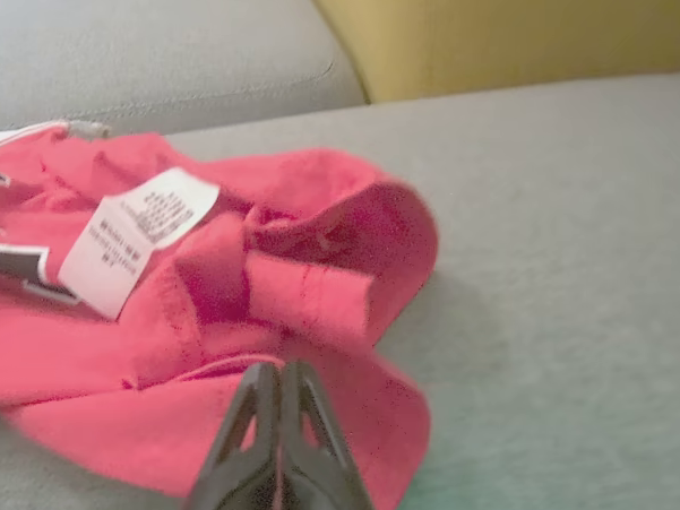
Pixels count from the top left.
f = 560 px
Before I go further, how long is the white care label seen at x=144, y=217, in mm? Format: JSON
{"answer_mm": 55}
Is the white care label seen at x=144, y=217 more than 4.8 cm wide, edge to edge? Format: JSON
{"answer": false}
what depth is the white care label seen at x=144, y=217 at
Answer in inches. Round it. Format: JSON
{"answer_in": 7}
